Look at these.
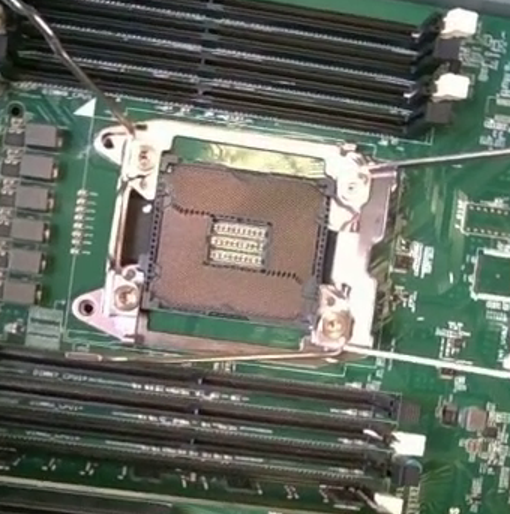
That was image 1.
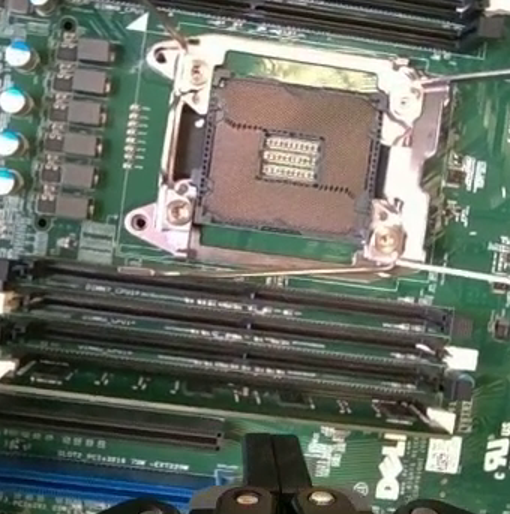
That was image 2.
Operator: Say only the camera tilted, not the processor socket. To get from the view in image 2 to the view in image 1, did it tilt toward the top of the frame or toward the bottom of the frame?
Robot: toward the top of the frame
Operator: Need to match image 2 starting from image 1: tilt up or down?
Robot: down
